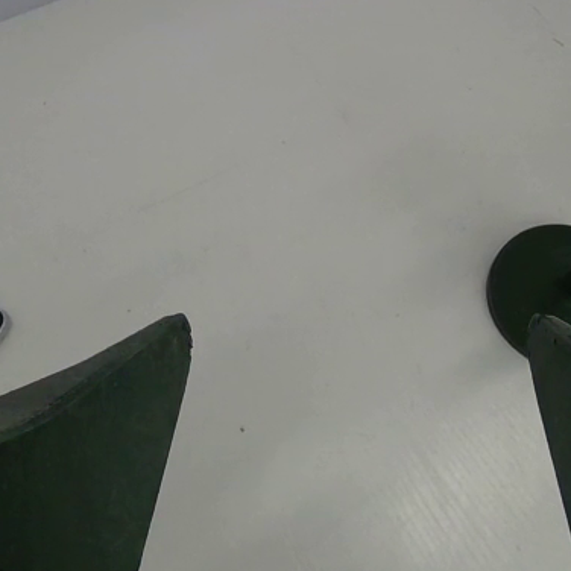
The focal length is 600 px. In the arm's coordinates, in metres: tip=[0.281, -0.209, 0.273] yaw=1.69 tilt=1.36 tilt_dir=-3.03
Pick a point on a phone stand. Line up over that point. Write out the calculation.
Phone stand: pixel (565, 272)
Spot straight below the gripper: (352, 473)
Gap right in the picture ≈ 0.152 m
Gap up in the picture ≈ 0.135 m
Picture right, in the arm's axes = (cos(yaw), sin(yaw)) = (cos(1.69), sin(1.69)) = (-0.119, 0.993)
Picture up, in the arm's axes = (-sin(yaw), cos(yaw)) = (-0.993, -0.119)
Move = gap right × picture right + gap up × picture up = 0.152 × (-0.119, 0.993) + 0.135 × (-0.993, -0.119) = (-0.152, 0.135) m
Target = tip + move = (0.281, -0.209) + (-0.152, 0.135) = (0.129, -0.074) m
Length of the move = √((-0.152)² + 0.135²) = 0.203 m
Lined up before the move (within 0.02 m)? 0.203 ≥ 0.02, so no
